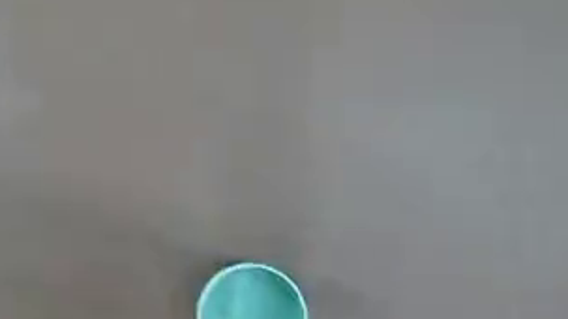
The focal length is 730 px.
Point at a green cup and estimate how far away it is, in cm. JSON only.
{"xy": [254, 314], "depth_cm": 57.3}
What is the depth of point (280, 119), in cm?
57.8
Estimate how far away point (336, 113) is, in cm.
57.0
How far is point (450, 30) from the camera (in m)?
0.55
